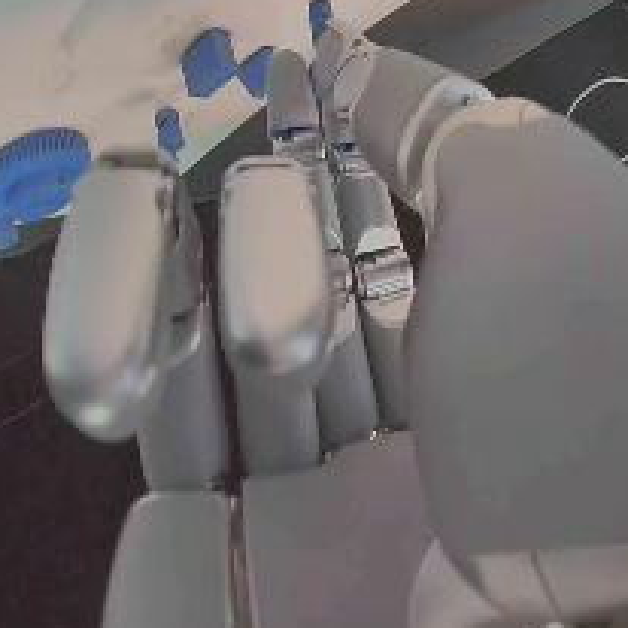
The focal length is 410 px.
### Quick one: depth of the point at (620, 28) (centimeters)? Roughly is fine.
45 cm

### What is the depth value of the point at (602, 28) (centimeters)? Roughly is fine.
46 cm

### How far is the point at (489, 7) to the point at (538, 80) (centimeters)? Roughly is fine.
31 cm

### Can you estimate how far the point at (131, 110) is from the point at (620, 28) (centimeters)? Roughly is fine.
69 cm

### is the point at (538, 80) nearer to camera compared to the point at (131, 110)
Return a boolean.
False

